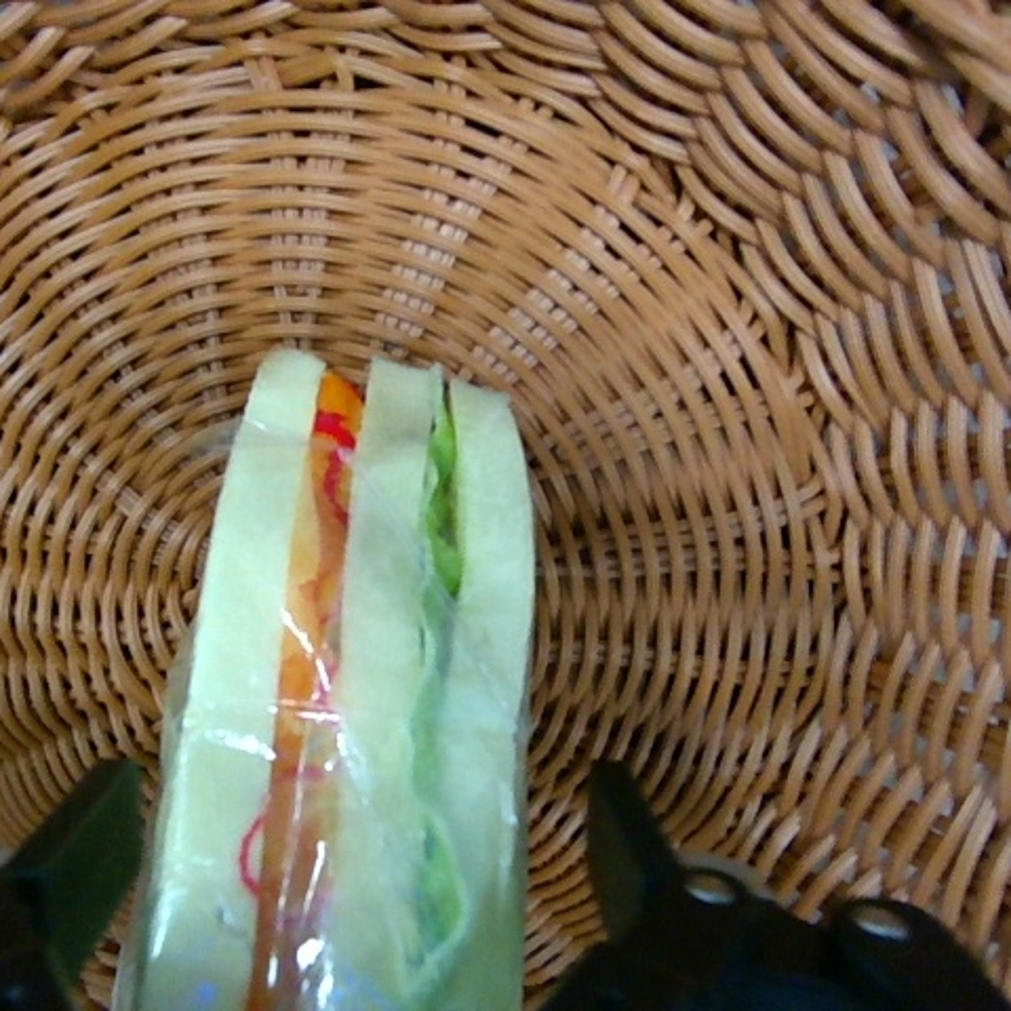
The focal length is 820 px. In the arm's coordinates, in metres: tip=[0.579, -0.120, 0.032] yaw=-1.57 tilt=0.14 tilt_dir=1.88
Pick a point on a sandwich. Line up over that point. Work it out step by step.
Sandwich: pixel (350, 694)
Spot straight below the gripper: (386, 736)
Error right in the image ≈ 0.007 m, after correcting for the viewing angle (in raw pixels, the point is left of the landing spot)
Error up in the image ≈ 0.039 m
Image right, in the arm's axes = (cos(yaw), sin(yaw)) = (cos(-1.57), sin(-1.57)) = (0.001, -1.000)
Image up, in the arm's axes = (-sin(yaw), cos(yaw)) = (1.000, 0.001)
Move = error right × image right + error up × image up = 0.007 × (0.001, -1.000) + 0.039 × (1.000, 0.001) = (0.039, -0.007) m
Target = tip + move = (0.579, -0.120) + (0.039, -0.007) = (0.618, -0.127) m
Length of the move = √(0.039² + (-0.007)²) = 0.040 m
Lined up before moving (within 0.02 m)? 0.040 ≥ 0.02, so no
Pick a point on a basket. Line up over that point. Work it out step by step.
Basket: pixel (763, 422)
Spot straight below the gripper: (386, 736)
Error right in the image ≈ 0.076 m
Error up in the image ≈ 0.070 m
Image right, in the arm's axes = (cos(yaw), sin(yaw)) = (cos(-1.57), sin(-1.57)) = (0.001, -1.000)
Image up, in the arm's axes = (-sin(yaw), cos(yaw)) = (1.000, 0.001)
Move = error right × image right + error up × image up = 0.076 × (0.001, -1.000) + 0.070 × (1.000, 0.001) = (0.070, -0.076) m
Target = tip + move = (0.579, -0.120) + (0.070, -0.076) = (0.649, -0.196) m
Length of the move = √(0.070² + (-0.076)²) = 0.103 m
Lined up before moving (within 0.02 m)? 0.103 ≥ 0.02, so no
